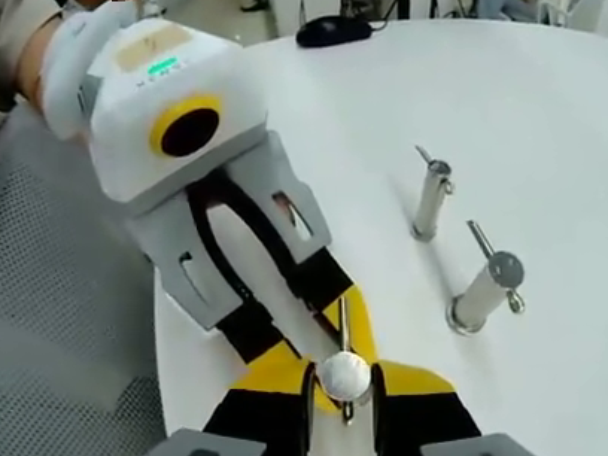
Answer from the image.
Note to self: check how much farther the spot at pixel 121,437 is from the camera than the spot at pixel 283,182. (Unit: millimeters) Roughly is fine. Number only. 30
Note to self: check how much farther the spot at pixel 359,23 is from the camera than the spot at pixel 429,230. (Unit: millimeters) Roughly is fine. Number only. 190
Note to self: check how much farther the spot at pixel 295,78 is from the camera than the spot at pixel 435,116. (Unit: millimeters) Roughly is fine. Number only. 75
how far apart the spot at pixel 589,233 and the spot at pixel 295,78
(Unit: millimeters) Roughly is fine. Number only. 348
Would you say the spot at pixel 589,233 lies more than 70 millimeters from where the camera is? Yes
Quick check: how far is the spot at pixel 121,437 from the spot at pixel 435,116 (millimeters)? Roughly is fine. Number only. 397
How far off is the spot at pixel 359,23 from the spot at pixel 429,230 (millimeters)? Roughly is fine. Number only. 355
